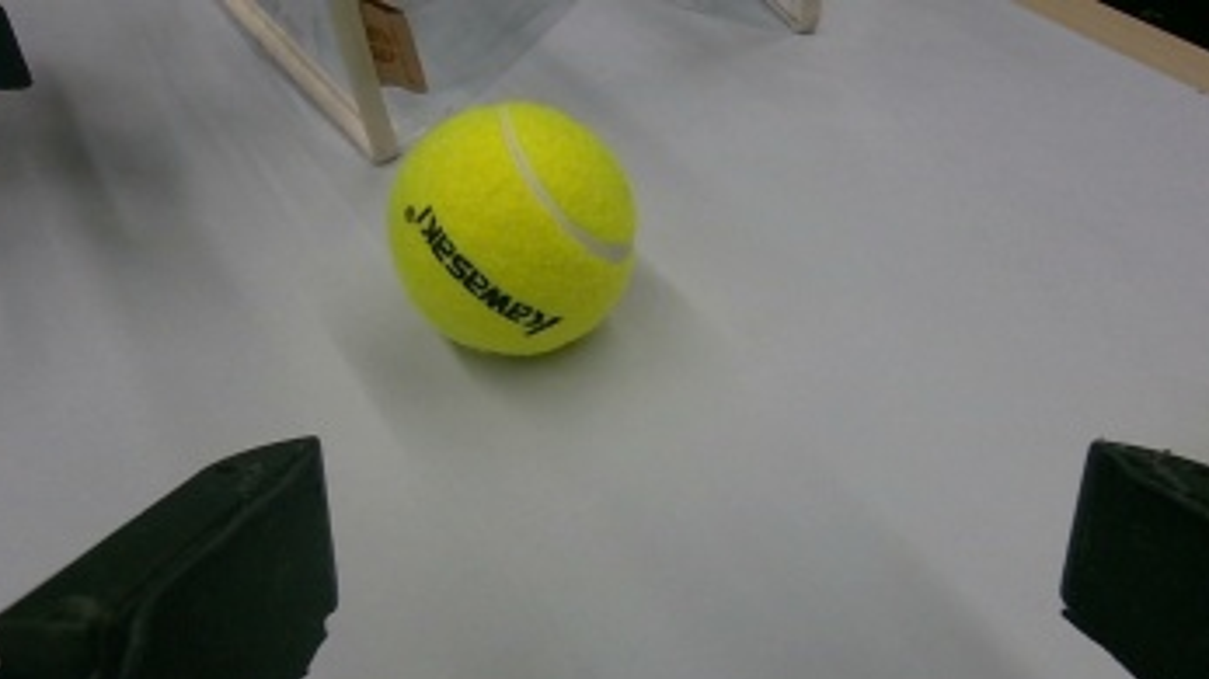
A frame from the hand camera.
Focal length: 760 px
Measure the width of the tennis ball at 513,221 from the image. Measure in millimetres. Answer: 61 millimetres.
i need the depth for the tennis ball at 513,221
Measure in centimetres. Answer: 17.7 centimetres.
